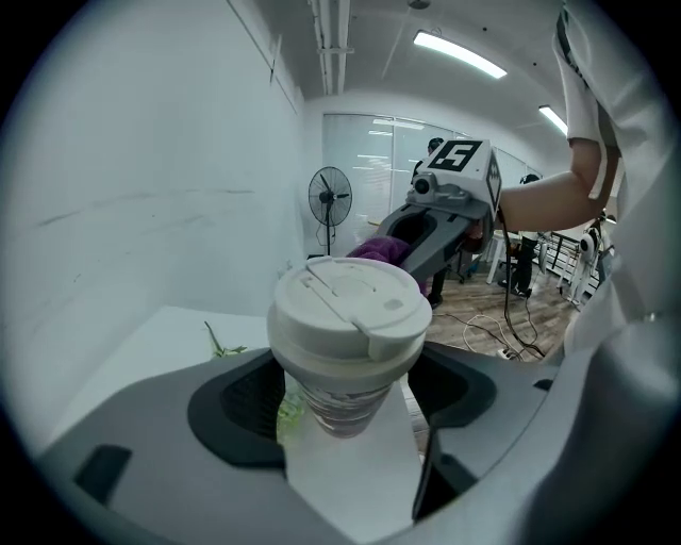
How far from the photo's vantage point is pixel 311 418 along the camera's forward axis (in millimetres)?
148

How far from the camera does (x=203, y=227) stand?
511 millimetres

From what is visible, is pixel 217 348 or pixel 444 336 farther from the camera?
pixel 444 336

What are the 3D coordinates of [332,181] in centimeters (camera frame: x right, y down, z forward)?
(-11.4, -119.3, 198.7)

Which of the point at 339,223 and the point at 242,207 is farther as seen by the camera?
the point at 339,223

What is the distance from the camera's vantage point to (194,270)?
1.541 feet

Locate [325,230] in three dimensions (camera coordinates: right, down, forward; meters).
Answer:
(-0.251, -0.629, 2.468)

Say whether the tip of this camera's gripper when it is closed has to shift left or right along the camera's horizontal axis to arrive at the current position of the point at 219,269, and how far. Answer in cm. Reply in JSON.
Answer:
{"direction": "left", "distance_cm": 55.5}

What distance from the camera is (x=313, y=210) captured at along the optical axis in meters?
1.916

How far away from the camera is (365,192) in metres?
2.349

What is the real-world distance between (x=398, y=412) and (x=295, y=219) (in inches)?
78.05

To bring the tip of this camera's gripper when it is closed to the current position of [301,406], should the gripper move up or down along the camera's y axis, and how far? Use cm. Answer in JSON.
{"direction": "down", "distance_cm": 11.0}

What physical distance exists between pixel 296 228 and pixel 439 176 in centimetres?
196.7

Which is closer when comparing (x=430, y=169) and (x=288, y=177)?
(x=430, y=169)

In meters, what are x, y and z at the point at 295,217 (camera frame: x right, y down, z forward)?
(-0.558, -0.644, 1.864)

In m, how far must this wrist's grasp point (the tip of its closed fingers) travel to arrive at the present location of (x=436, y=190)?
0.180

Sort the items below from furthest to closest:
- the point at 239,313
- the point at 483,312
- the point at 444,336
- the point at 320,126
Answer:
the point at 320,126 > the point at 483,312 > the point at 444,336 > the point at 239,313

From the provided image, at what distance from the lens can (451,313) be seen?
1.491m

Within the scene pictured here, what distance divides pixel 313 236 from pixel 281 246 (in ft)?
3.598

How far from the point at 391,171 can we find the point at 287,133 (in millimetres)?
1618

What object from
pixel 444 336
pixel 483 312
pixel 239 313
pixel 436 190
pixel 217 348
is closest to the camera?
pixel 436 190

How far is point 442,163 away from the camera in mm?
147

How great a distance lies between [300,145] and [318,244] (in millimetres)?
1497

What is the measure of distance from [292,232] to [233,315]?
5.068 feet

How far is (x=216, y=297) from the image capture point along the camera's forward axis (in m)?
0.593

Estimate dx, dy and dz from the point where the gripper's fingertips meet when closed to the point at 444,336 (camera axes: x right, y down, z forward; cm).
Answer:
(91.5, 54.3, 112.2)

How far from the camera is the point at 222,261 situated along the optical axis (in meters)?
0.644
